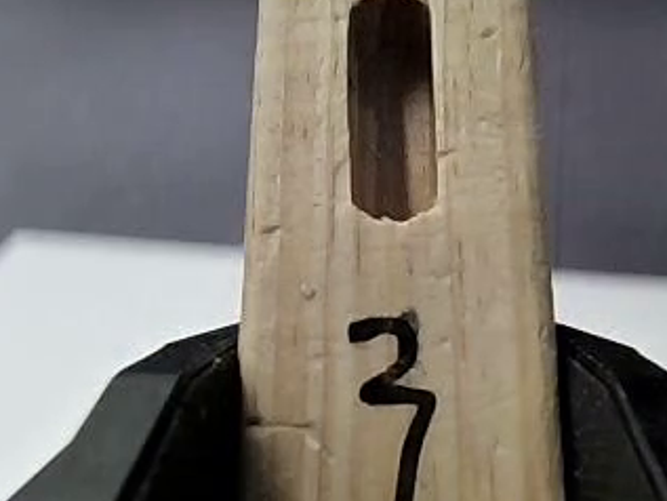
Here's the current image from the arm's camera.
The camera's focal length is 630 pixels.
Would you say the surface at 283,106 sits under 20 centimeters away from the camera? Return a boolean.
True
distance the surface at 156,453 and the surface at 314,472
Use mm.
Approx. 19 millimeters.
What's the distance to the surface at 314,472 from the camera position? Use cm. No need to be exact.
Approx. 8 centimeters.
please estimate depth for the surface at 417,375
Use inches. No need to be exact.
Approx. 3 inches.
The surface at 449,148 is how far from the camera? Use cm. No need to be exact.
Approx. 8 centimeters.
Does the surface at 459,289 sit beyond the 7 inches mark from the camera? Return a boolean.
False
